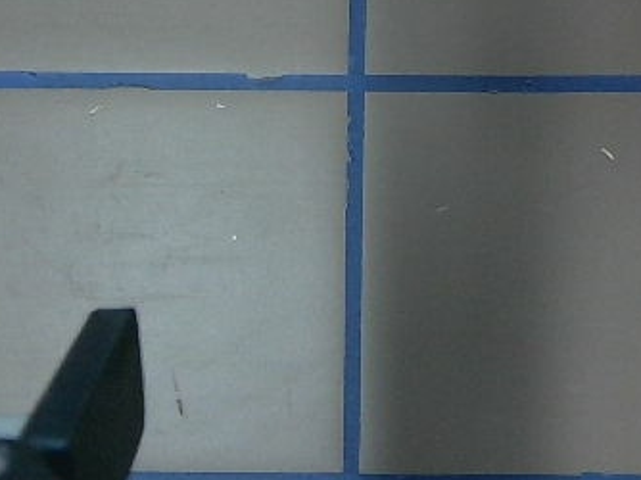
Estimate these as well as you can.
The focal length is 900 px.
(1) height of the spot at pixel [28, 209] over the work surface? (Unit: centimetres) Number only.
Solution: 0.0
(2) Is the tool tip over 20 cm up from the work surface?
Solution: Yep.
